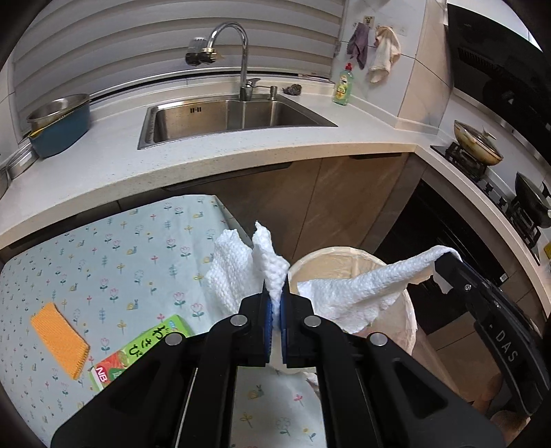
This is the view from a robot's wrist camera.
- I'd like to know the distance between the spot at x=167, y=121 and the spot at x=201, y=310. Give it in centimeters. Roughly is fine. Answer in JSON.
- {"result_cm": 74}
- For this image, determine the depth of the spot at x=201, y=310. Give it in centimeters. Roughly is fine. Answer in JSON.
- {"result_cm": 24}
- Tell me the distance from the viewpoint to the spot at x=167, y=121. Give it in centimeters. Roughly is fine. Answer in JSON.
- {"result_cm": 67}
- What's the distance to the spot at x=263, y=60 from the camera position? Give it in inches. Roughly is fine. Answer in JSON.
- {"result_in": 31}
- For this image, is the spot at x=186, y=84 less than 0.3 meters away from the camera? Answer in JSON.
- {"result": false}
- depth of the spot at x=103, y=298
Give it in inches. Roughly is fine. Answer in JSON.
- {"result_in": 9}
